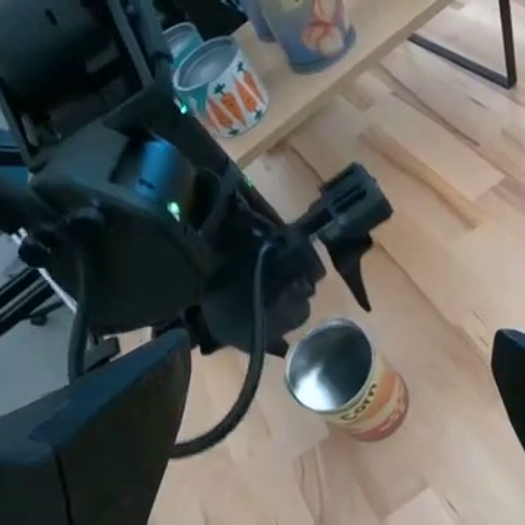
After the small blue-and-pink labelled tin can near column 222, row 92 and the orange can near column 344, row 384 trade places, the small blue-and-pink labelled tin can near column 222, row 92 ends up on which side of where it started in the image, right or left?
A) right
B) left
A)
Asked which side of the orange can near column 344, row 384 the small blue-and-pink labelled tin can near column 222, row 92 is on, which answer would be a lie, left or right?
A) left
B) right
B)
After mirroring the image top-to-bottom, which would appear higher, the small blue-and-pink labelled tin can near column 222, row 92 or the orange can near column 344, row 384?
A) the orange can
B) the small blue-and-pink labelled tin can
A)
